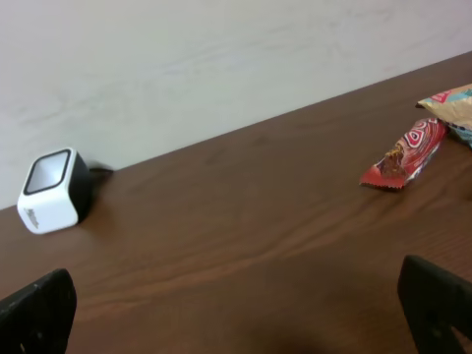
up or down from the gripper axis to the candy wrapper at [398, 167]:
Down.
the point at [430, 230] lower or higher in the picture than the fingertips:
Higher.
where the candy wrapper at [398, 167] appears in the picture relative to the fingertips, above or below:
Above.
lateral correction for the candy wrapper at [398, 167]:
Right.
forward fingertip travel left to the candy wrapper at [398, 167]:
24.9 cm.
